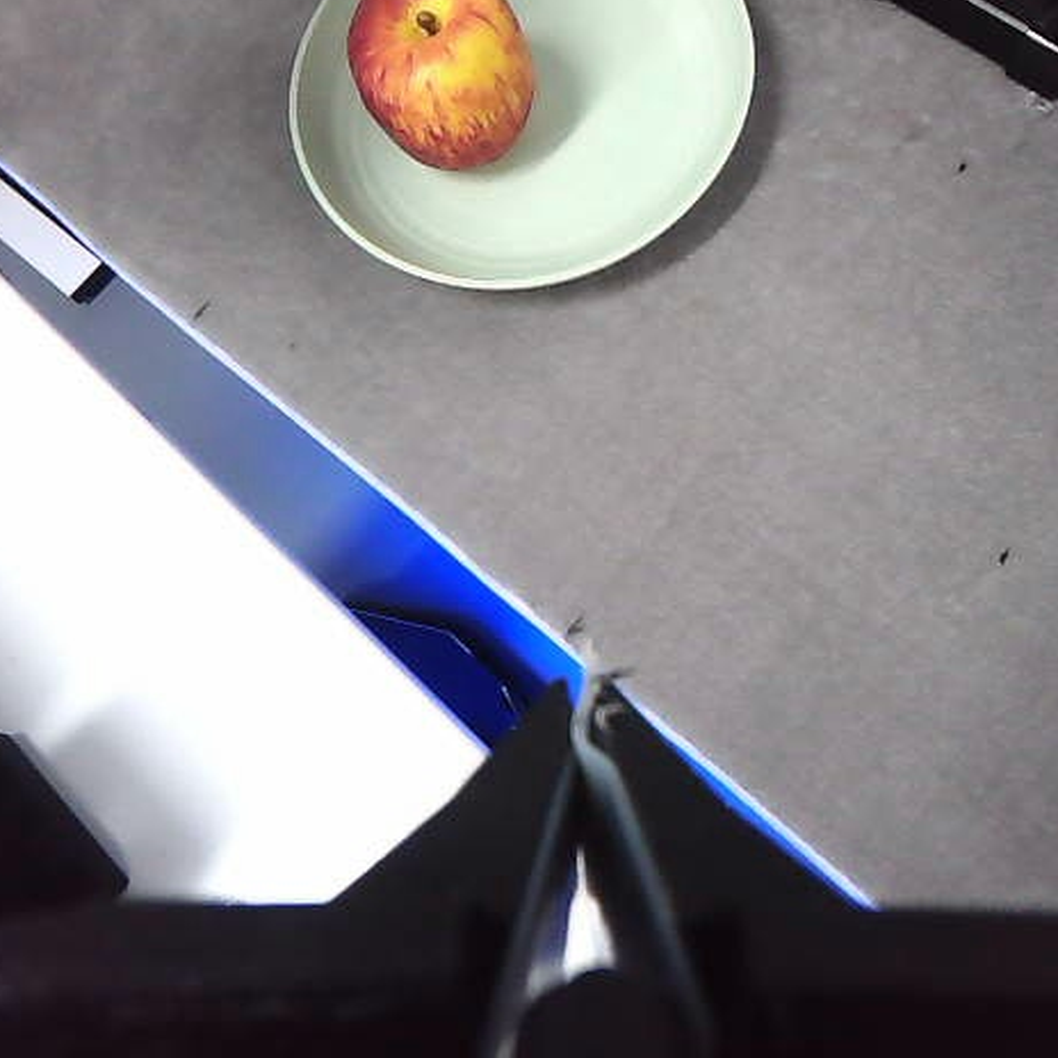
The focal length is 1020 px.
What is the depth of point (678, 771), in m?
0.103
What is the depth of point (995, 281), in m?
0.414
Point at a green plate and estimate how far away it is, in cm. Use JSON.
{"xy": [641, 44], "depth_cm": 45.7}
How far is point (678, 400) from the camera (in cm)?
41.7
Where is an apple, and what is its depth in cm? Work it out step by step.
Location: (438, 44)
Edge pixels: (365, 104), (518, 27)
Span in pixels = sqrt((518 - 365)^2 + (104 - 27)^2) = 171 px
Actual span ≈ 6.7 cm
Distance = focal length * actual span / span in pixels = 1020 * 6.7 / 171 = 40.0 cm
